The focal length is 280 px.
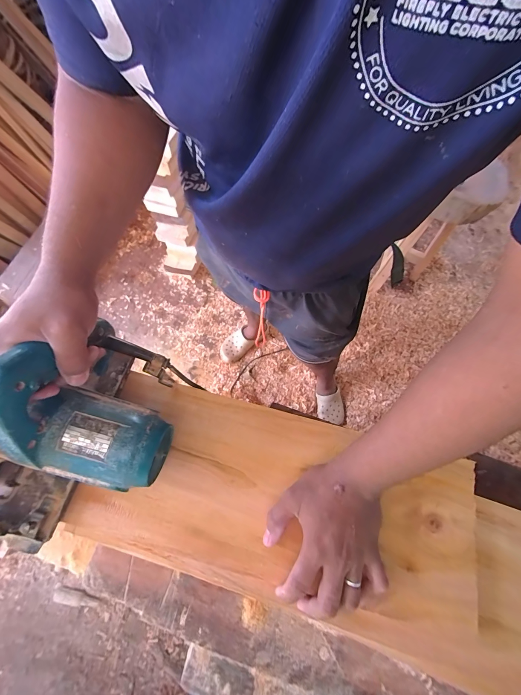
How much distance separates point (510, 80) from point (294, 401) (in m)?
1.133

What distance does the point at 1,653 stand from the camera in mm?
1319

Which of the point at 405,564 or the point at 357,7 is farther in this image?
the point at 405,564

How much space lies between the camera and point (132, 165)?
303mm

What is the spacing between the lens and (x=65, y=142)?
0.900 ft

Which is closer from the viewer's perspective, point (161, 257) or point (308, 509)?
point (308, 509)

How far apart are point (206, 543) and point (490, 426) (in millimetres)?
313

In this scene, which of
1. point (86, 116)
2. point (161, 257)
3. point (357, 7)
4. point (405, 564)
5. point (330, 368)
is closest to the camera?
point (357, 7)

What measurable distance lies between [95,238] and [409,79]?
0.967ft

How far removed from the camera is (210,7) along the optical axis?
0.464 feet

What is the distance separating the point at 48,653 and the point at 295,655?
1.795 meters

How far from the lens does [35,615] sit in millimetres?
1380

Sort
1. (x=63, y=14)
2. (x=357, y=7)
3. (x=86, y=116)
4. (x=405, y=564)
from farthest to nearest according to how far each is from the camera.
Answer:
(x=405, y=564)
(x=86, y=116)
(x=63, y=14)
(x=357, y=7)

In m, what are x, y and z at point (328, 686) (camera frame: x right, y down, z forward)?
(0.091, 0.456, 0.373)

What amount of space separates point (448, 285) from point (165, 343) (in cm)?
153.0

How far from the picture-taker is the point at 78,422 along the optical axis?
0.287m

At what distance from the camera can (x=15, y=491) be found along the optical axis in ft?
1.088

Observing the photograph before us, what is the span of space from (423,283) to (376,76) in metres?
1.643

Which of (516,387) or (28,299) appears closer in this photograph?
(516,387)

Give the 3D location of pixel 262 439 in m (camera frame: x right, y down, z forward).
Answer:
(0.003, 0.123, 0.368)

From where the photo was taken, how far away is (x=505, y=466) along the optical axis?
1.602 ft

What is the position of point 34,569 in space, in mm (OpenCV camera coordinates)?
(-1166, 1146, 1432)

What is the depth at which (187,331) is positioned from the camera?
52.66 inches
